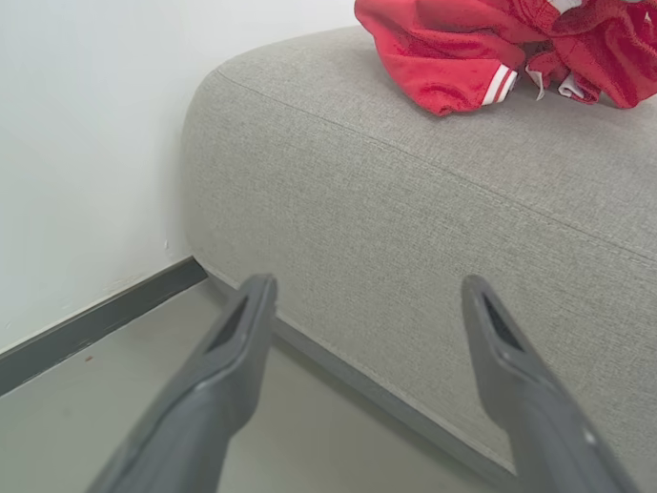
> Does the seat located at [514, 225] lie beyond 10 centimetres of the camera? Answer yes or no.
yes
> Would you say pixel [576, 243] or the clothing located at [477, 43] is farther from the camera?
I think the clothing located at [477, 43].
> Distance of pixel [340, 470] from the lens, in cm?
Roughly 48.8 centimetres.
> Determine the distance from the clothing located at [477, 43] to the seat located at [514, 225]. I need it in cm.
Just about 16.2 centimetres.
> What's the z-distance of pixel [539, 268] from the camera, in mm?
It's about 313 millimetres away.
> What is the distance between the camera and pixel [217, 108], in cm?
46.1 centimetres, roughly.
